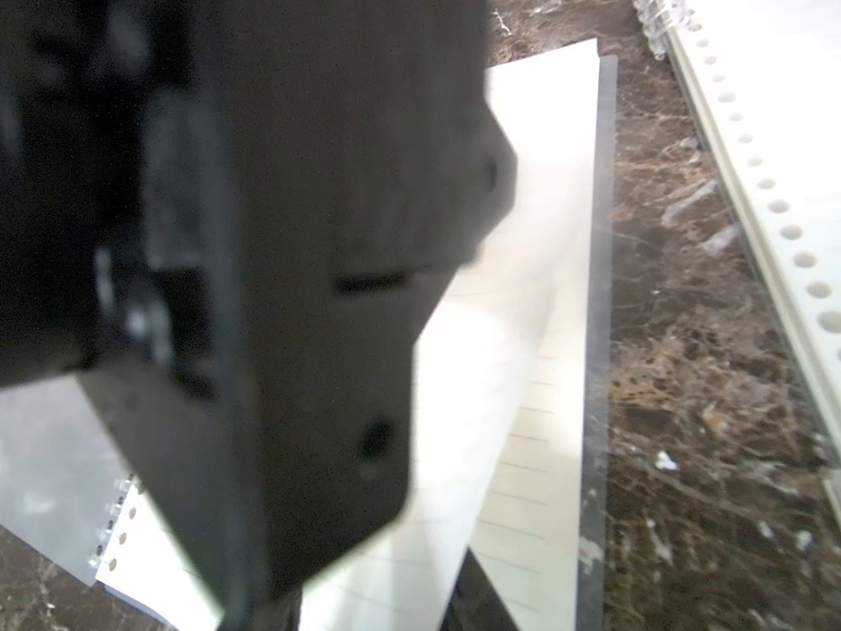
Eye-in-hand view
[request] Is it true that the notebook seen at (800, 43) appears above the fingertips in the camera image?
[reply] Yes.
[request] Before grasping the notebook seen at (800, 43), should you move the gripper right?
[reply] yes
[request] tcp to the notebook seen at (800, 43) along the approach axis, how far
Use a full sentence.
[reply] Only counting the approach direction, the notebook seen at (800, 43) is forward of the fingertip plane by 4.4 in.
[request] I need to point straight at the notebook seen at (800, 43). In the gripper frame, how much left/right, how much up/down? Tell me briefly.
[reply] Move 6.3 in to the right and 4.2 in up.
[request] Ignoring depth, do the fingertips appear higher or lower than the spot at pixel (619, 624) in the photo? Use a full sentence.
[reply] In the photo, the fingertips appear higher than the spot at pixel (619, 624).
